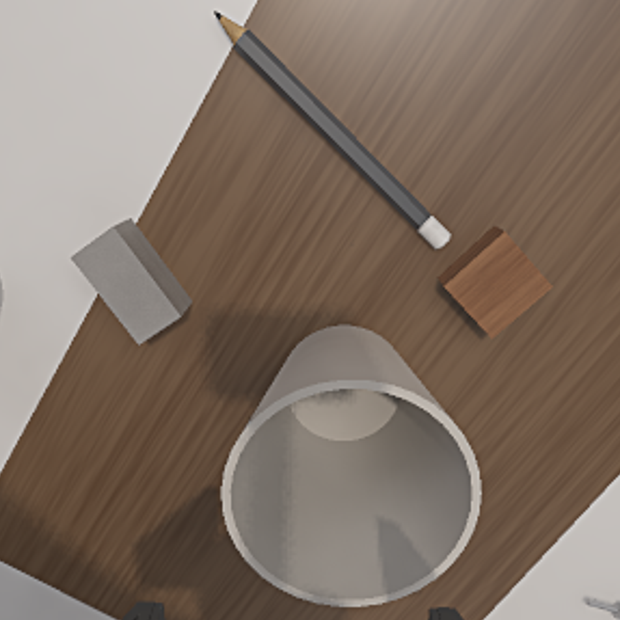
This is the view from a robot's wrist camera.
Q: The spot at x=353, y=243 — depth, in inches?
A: Depth: 12 in.
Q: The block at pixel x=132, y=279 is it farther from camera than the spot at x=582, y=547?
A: nope
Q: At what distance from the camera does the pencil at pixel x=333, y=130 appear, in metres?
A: I'd say 0.29 m.
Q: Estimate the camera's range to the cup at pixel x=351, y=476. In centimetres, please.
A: Estimated at 30 cm.
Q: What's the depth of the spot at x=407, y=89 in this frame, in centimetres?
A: About 29 cm.
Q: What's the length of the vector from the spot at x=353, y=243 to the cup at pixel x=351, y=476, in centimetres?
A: Around 10 cm.
